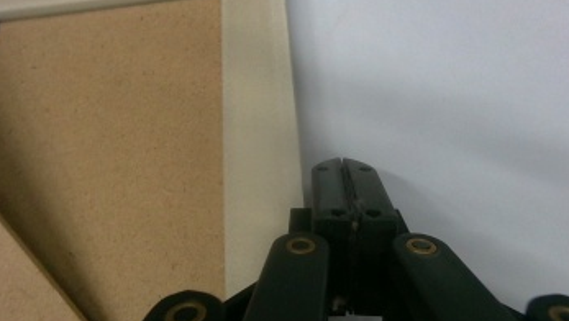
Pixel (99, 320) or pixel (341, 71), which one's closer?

pixel (99, 320)

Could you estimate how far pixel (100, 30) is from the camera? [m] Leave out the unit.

0.167

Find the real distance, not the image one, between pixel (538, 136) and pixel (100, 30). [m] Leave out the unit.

0.184

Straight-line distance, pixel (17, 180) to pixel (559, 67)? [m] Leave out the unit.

0.205

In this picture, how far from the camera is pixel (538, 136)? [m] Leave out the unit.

0.118

